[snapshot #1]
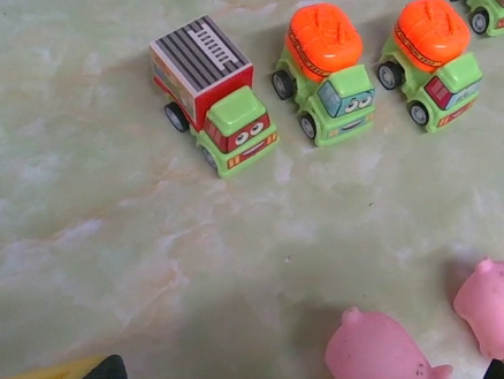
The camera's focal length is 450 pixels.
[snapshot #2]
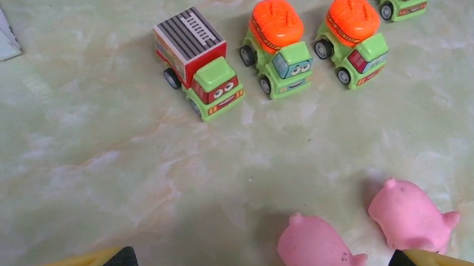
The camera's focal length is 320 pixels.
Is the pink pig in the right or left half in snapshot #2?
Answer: Right.
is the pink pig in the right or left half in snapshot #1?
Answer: Right.
